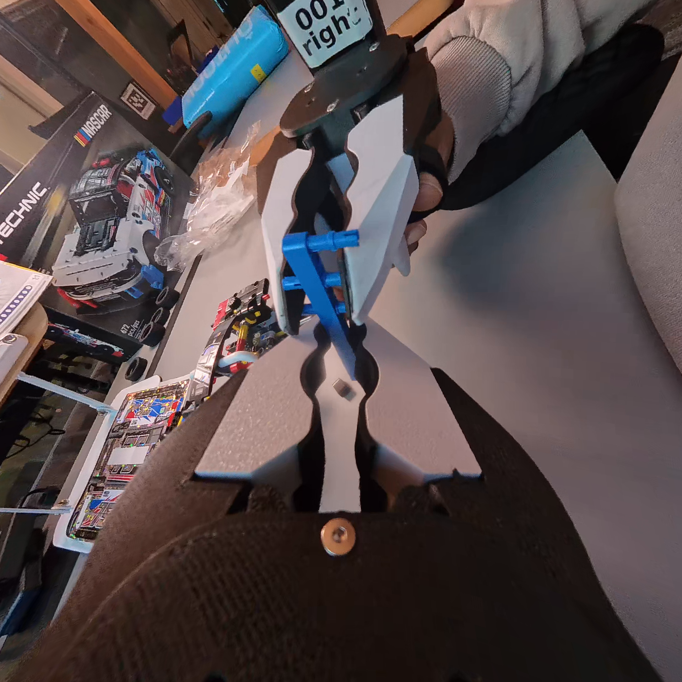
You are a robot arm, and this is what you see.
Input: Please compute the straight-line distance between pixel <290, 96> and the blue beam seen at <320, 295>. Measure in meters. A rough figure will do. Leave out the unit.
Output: 0.71
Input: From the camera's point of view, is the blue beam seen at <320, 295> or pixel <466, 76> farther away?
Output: pixel <466, 76>
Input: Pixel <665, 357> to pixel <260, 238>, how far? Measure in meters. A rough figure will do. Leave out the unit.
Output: 0.47
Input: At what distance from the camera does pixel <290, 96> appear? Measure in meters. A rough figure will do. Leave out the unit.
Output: 0.60
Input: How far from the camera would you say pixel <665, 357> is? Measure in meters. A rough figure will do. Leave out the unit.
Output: 0.13
